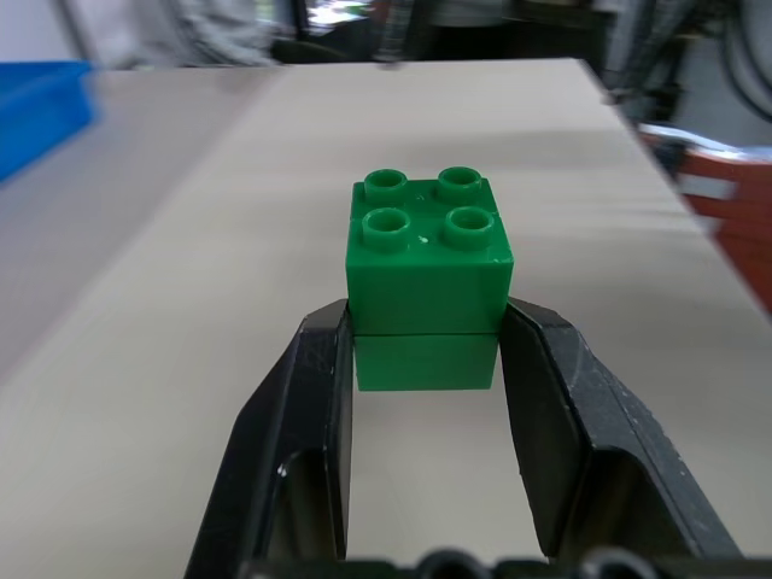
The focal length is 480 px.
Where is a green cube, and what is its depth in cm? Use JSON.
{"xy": [430, 262], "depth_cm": 8.9}
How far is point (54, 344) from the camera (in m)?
0.25
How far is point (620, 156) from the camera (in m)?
0.39
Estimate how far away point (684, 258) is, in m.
0.28
